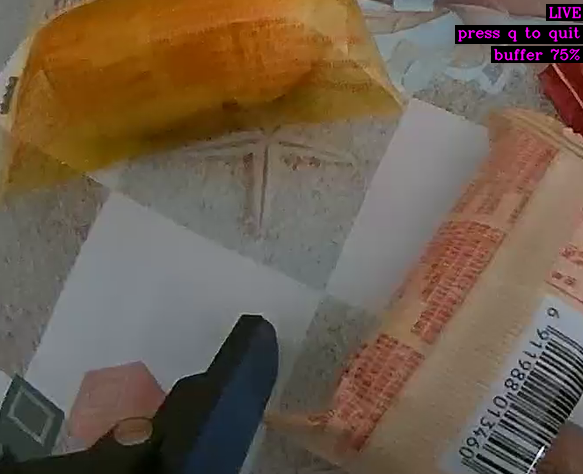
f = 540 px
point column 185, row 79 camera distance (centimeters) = 12.3
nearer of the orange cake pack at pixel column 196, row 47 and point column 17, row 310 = orange cake pack at pixel column 196, row 47
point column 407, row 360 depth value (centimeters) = 10.1
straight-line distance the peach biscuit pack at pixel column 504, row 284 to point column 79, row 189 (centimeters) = 11.6
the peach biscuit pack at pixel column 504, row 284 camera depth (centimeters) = 9.9
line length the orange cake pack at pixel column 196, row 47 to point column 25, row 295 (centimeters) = 8.4
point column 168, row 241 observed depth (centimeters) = 14.1
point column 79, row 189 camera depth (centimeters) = 14.8
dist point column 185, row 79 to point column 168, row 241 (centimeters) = 4.2
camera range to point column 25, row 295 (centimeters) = 14.1
